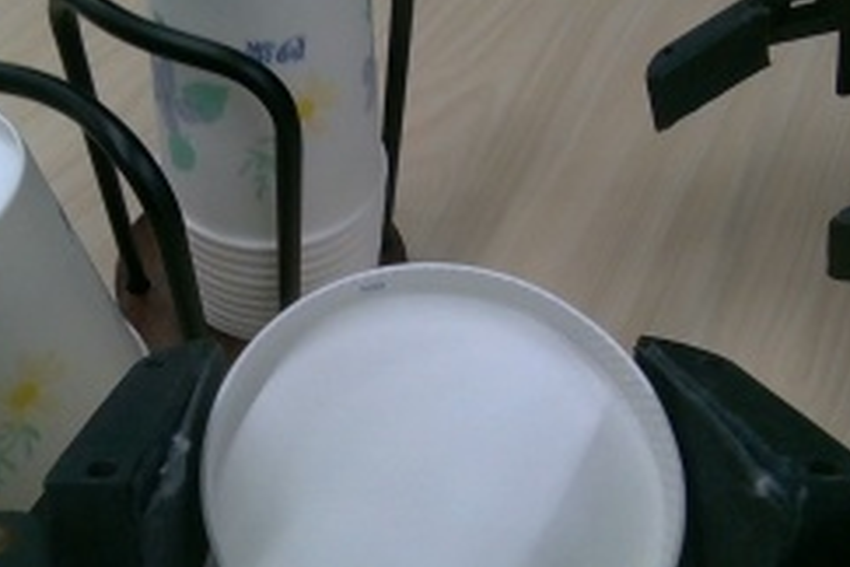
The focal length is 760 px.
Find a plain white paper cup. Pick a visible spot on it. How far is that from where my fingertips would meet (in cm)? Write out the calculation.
Where the fingertips would meet: pixel (418, 397), depth ≈ 11.4 cm
Plain white paper cup: pixel (442, 470), depth ≈ 7.4 cm
Ahead = object depth − fingertip depth = 7.4 − 11.4 = -4.0 cm
Right of the fingertips ≈ -0.1 cm
Down from the fingertips ≈ 0.5 cm
Straight-line distance = √(ahead² + right² + down²) = √((-4.0)² + (-0.1)² + 0.5²) = 4.0 cm
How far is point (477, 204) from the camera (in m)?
0.321
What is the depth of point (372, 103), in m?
0.209
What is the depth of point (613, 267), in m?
0.305
